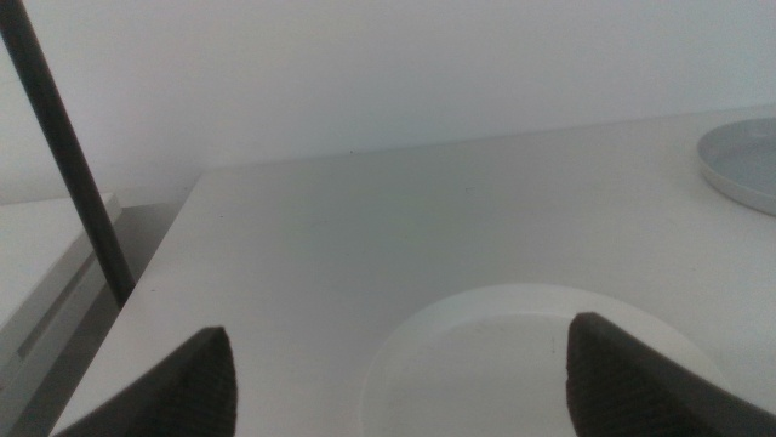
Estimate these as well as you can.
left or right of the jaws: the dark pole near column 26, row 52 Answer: The answer is left.
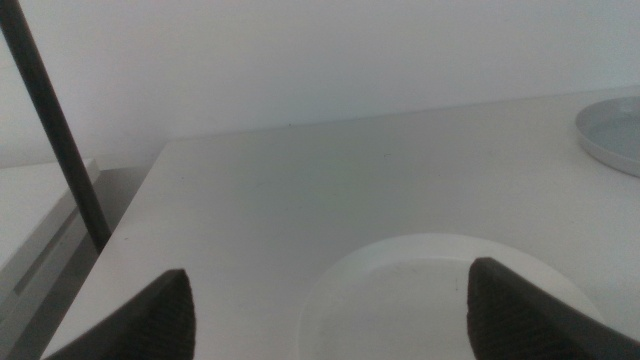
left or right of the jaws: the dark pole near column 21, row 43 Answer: The answer is left.
